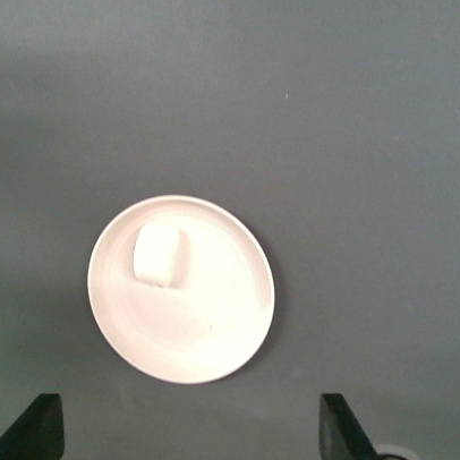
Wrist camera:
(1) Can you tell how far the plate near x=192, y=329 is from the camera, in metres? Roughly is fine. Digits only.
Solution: 0.47
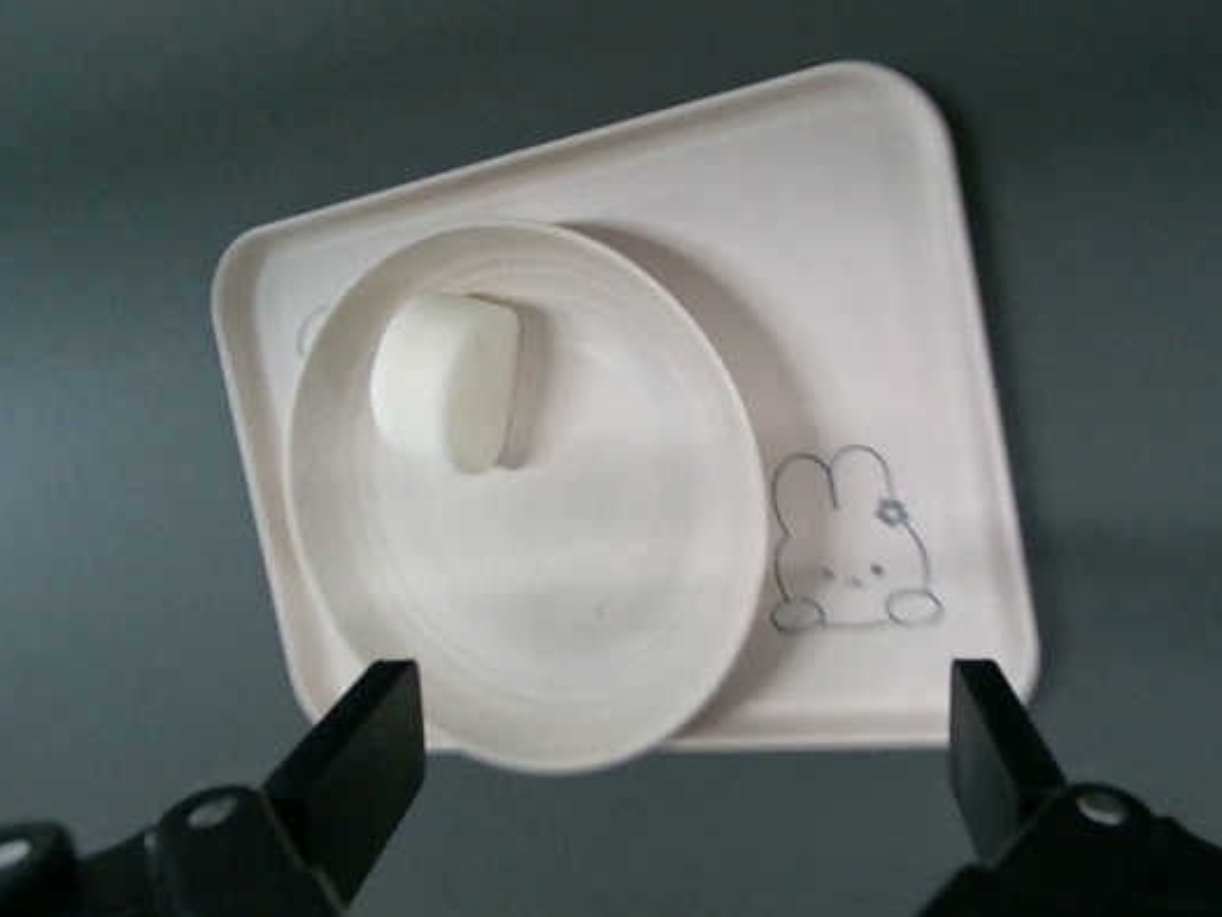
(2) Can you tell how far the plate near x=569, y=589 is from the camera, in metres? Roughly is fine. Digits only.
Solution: 0.34
